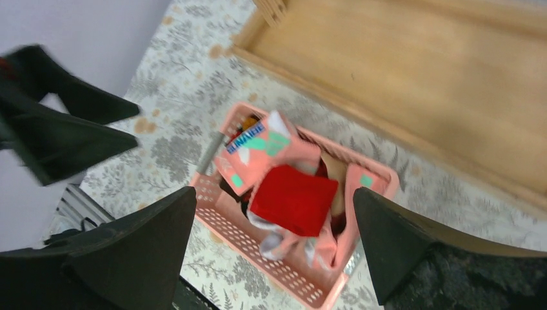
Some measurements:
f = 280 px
- Does the gap between the lens and the surface at [524, 227] exceed 16 cm? Write 1 for yes and 0 for no.
= 1
- What distance is the surface at [146, 197] from the camera at? [cm] Number only.
= 63.7
- Which one is more distant from the lens: the surface at [342, 125] or the surface at [495, 180]?
= surface at [342, 125]
- If I'm looking through this camera, how far away is the surface at [373, 222]? [cm] Number only.
= 12.0
